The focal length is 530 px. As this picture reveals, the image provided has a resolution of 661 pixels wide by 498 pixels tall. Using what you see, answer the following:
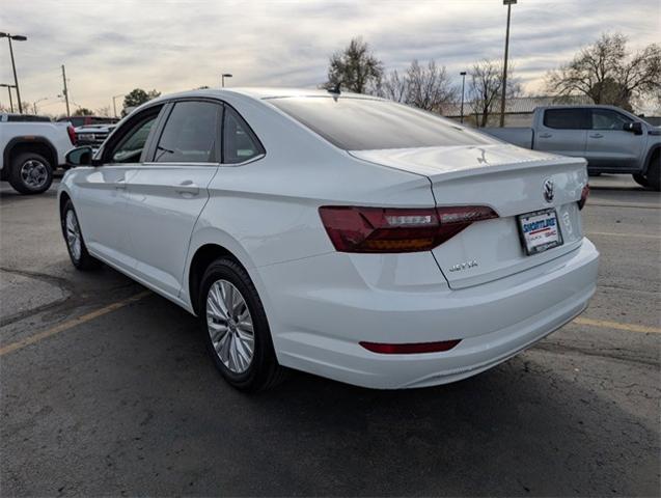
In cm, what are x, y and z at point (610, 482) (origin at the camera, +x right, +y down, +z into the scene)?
(119, 100, 224)

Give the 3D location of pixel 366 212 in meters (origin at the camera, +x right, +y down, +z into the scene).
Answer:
(0.15, -0.15, 2.14)

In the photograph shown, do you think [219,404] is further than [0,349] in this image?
No

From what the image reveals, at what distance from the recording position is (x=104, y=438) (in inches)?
102

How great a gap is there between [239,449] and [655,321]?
3.21 m

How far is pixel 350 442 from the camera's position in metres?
2.54

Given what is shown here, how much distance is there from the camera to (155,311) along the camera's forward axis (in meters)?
4.29

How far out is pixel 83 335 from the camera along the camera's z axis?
3.82 metres

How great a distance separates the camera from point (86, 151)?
4797mm

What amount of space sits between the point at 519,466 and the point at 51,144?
12225 mm

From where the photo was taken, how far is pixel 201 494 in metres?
2.21

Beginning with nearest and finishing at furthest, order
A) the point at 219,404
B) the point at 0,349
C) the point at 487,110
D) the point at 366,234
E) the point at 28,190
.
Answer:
the point at 366,234 → the point at 219,404 → the point at 0,349 → the point at 28,190 → the point at 487,110

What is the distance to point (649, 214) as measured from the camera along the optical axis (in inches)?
334

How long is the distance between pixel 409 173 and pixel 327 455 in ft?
4.42

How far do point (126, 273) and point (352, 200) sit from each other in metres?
2.62

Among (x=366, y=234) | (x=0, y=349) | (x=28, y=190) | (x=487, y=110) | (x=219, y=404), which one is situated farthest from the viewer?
(x=487, y=110)

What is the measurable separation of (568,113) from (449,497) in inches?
494

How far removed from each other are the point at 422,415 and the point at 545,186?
1.33 metres

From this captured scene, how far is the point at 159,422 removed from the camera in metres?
2.72

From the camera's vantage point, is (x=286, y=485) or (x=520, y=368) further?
(x=520, y=368)

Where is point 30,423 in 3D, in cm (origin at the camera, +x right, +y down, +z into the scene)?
(-155, 91, 272)

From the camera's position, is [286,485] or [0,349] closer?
[286,485]

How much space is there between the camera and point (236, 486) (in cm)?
226
